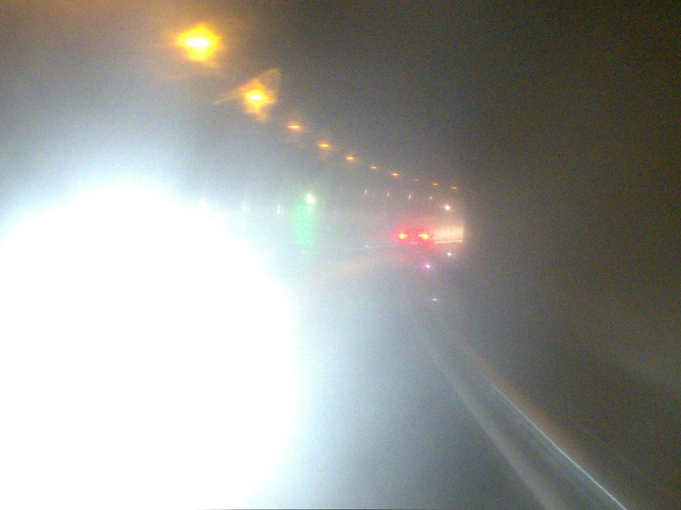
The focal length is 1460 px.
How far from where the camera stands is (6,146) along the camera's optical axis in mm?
30402

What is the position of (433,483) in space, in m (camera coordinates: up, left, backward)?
(-1.39, -0.57, -8.91)

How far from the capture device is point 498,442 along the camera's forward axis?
1091 centimetres

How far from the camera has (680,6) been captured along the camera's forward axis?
12.0 m

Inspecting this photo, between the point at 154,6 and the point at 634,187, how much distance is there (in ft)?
35.5

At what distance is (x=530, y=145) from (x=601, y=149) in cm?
696

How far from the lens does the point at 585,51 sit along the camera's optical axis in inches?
649

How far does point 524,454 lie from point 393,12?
14.2 meters

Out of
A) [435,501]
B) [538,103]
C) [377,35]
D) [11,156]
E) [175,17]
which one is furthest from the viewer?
[11,156]

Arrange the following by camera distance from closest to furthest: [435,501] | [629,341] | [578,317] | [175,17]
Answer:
[435,501]
[629,341]
[578,317]
[175,17]

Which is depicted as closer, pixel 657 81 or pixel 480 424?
pixel 480 424

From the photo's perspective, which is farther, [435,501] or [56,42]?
[56,42]

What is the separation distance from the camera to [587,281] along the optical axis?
17.7 m

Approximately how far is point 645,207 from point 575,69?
14.0ft

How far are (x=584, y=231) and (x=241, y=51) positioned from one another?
12638 millimetres

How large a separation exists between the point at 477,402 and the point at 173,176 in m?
37.6

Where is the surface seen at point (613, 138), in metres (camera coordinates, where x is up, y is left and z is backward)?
(1.28, -3.01, -16.18)

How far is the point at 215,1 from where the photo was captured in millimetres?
22663

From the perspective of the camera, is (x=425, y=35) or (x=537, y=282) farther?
(x=425, y=35)

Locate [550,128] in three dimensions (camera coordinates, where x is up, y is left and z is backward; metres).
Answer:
(1.82, -3.06, -21.25)

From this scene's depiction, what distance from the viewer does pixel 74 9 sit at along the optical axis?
22985mm

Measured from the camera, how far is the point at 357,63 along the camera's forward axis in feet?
101

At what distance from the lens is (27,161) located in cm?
3214
